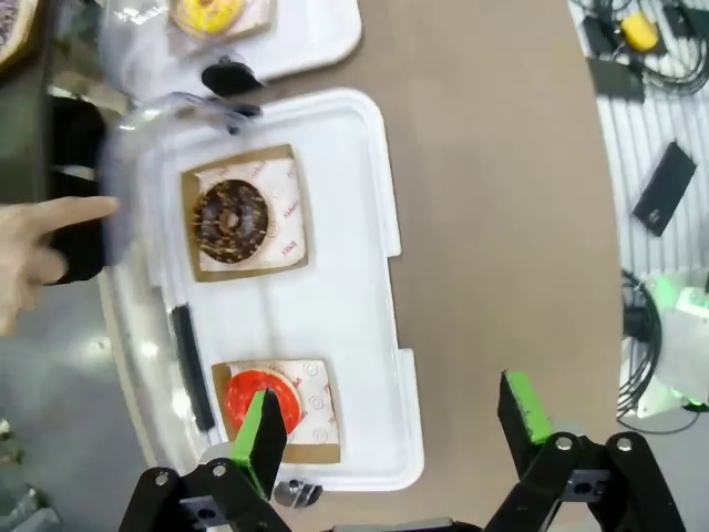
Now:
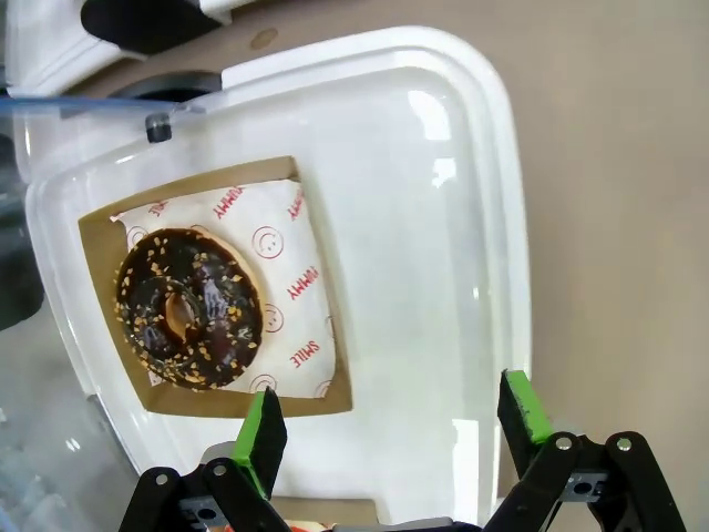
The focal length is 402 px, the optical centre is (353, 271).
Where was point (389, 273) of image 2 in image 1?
[333, 204]
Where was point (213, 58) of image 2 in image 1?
[257, 100]
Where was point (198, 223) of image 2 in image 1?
[243, 179]
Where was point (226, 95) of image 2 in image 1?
[262, 117]
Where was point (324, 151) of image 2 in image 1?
[306, 146]
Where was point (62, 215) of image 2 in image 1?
[161, 175]
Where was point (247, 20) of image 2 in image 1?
[276, 85]
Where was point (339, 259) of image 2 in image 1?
[309, 197]
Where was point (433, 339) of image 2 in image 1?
[354, 240]
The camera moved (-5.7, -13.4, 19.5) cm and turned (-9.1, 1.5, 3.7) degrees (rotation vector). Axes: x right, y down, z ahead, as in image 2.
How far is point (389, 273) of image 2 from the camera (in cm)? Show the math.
Same point in image 1: (333, 204)
Lens distortion: small
Corrected for the turn = (333, 204) rotated by (9.1, -1.5, -3.7) degrees = (315, 138)
Shift in y = 138 − 273 = -135 px
Pixels from centre = 138 − 271 = -133 px
Depth = (focal length × move down − pixels from centre × move ahead) ÷ shift = (402 × (-13.4) − (-133) × 19.5) ÷ (-135) = (-5386.8 − (-2593.5)) ÷ (-135) = -2793.3 ÷ (-135) = 20.7 cm
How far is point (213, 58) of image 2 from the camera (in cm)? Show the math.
Same point in image 1: (257, 100)
Lens distortion: too large to triangulate
Estimated depth ≈ 19.1 cm
